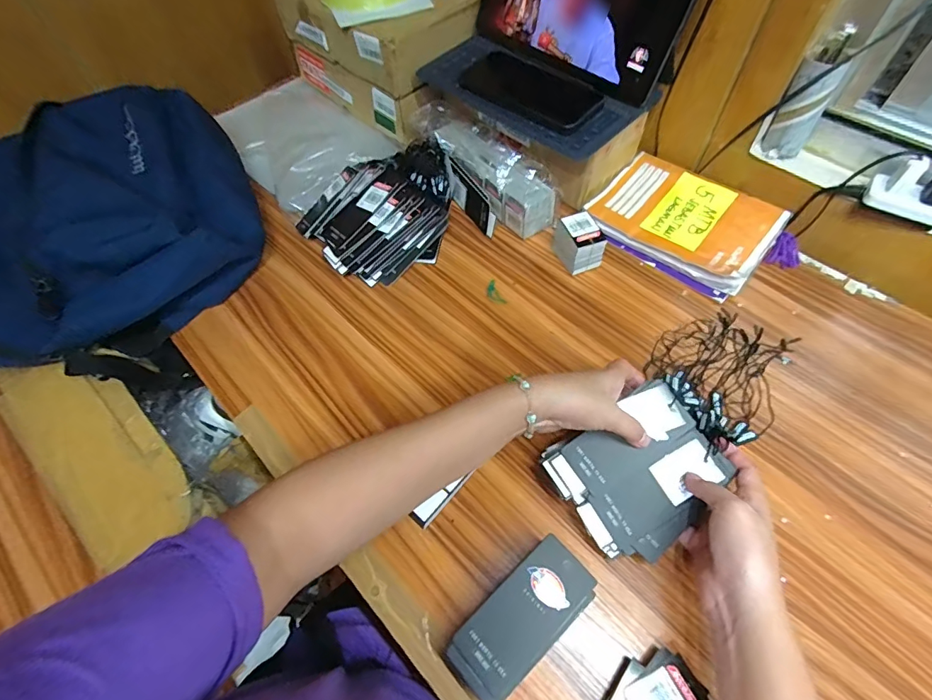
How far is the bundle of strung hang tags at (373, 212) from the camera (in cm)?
58.7
